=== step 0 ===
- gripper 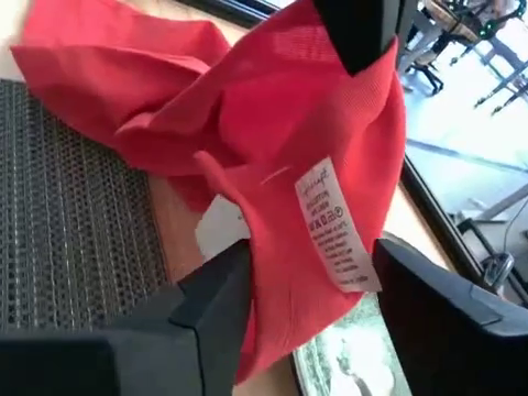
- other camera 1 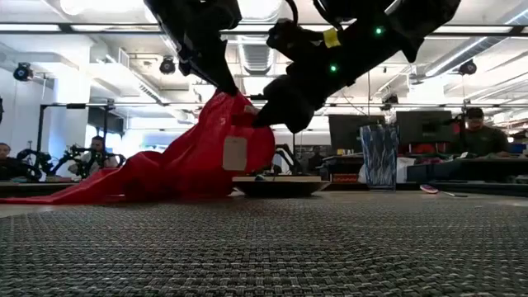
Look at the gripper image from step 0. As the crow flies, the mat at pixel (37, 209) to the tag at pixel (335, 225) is 178 millimeters.
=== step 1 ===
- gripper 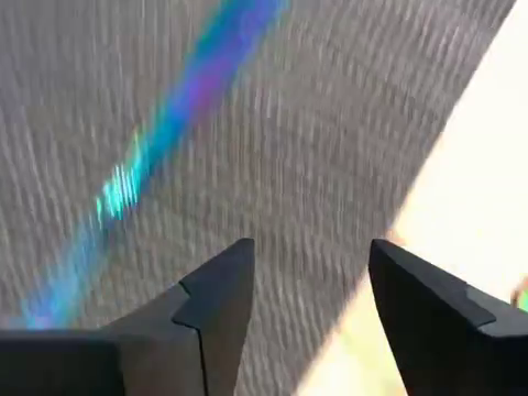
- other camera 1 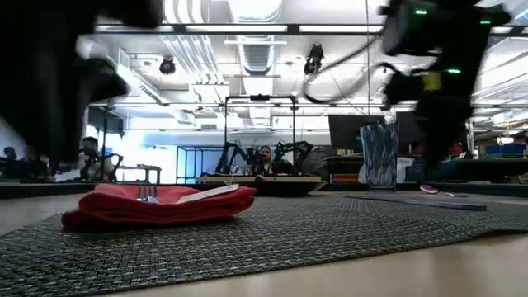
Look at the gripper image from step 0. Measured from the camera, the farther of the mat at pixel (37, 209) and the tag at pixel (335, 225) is the mat.
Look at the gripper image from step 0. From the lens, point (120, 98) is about 223 millimeters away.
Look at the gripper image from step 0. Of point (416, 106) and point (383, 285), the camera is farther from point (416, 106).
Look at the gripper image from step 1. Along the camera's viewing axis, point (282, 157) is 157 millimeters out.
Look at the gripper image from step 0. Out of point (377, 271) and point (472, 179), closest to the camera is point (377, 271).
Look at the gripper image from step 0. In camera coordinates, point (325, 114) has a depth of 99 millimeters.
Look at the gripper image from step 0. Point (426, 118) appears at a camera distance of 3295 millimeters.
